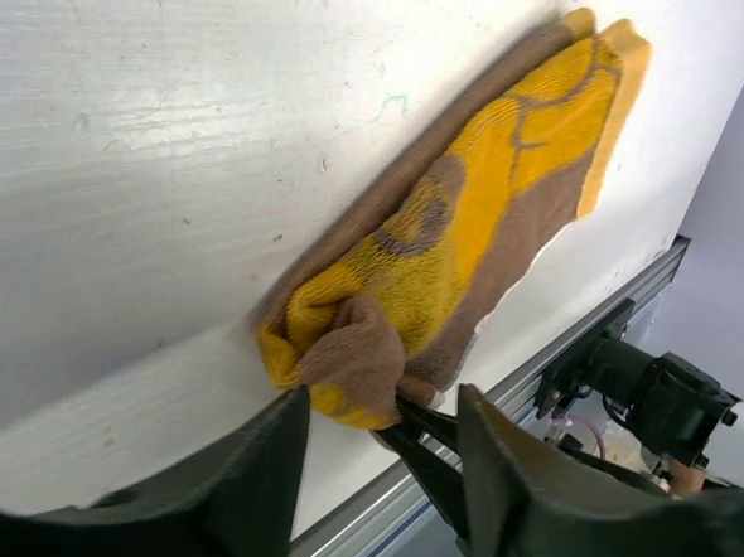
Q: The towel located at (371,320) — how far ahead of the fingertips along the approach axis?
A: 1.6 inches or so.
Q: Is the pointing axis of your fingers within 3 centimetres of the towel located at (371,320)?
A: yes
